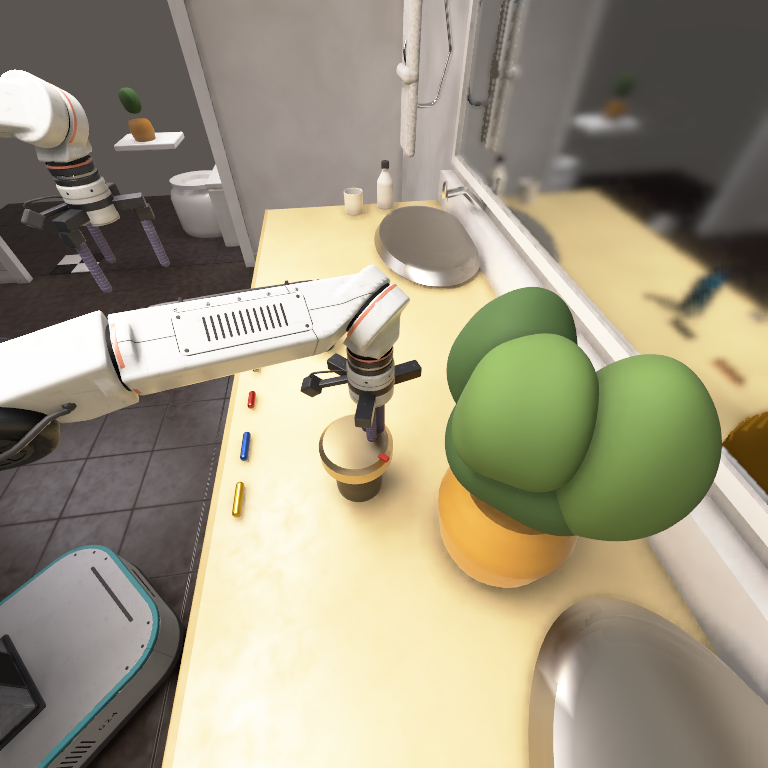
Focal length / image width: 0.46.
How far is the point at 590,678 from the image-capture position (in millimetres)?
492

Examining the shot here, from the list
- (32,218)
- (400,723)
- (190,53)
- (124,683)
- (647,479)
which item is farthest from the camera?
(190,53)

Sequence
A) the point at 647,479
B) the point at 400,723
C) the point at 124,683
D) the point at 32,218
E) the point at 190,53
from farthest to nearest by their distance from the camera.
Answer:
the point at 190,53 → the point at 124,683 → the point at 32,218 → the point at 400,723 → the point at 647,479

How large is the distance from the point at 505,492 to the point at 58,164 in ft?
2.568

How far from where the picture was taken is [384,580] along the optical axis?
616mm

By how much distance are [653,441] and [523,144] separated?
90.7 cm

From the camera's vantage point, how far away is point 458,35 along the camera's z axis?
4.596 ft

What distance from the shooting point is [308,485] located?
73.3 cm

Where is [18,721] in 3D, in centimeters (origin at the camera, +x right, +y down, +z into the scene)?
(-91.9, 84.9, 94.2)

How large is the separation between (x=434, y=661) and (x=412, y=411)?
465mm

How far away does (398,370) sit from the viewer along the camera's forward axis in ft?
1.831

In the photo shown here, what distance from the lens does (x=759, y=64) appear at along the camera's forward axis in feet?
1.355

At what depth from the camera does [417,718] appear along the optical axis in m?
0.500

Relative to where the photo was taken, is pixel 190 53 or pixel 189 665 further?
pixel 190 53

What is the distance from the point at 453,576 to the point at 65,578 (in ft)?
4.271

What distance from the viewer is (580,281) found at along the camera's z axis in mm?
756

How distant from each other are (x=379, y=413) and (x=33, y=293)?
135.62 inches

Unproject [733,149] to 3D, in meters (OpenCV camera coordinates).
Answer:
(0.418, -0.281, 0.448)

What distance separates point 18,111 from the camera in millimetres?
510

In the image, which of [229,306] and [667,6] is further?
[667,6]

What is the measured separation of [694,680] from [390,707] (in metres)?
0.401

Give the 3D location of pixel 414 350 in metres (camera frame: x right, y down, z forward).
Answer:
(0.082, -0.090, 1.004)

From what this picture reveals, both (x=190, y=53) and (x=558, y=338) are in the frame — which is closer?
(x=558, y=338)
